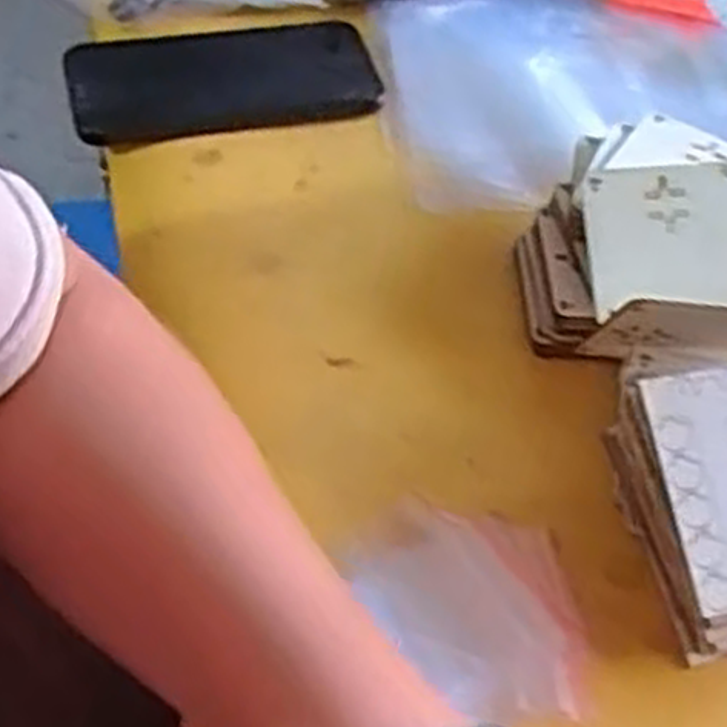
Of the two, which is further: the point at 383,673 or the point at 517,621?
the point at 517,621

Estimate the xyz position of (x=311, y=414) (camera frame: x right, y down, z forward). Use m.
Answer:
(-0.022, 0.021, 0.524)

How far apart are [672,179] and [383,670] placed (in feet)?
0.95

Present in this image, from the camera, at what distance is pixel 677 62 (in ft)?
2.33

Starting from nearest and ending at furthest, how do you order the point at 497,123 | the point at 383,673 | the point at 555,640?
1. the point at 383,673
2. the point at 555,640
3. the point at 497,123

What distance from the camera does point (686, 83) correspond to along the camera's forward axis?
27.24 inches

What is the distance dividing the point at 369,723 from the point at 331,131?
395 mm

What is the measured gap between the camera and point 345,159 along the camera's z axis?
62.9cm

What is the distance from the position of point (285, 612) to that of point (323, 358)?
215 millimetres

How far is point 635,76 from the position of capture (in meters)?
0.70

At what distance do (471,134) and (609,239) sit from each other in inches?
5.85

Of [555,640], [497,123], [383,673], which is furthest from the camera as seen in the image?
[497,123]

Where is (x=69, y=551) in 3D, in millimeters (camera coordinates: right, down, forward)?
(-86, 55, 367)

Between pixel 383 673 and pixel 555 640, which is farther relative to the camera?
pixel 555 640

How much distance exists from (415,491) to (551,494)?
2.20 inches

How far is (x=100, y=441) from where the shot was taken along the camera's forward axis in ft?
1.21

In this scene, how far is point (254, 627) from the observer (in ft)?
1.09

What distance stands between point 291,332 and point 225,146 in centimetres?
13.3

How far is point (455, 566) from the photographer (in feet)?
1.54

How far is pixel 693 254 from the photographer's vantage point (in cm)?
52.2

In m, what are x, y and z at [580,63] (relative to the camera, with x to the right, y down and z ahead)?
(0.130, -0.180, 0.699)

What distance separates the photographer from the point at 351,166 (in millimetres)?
626
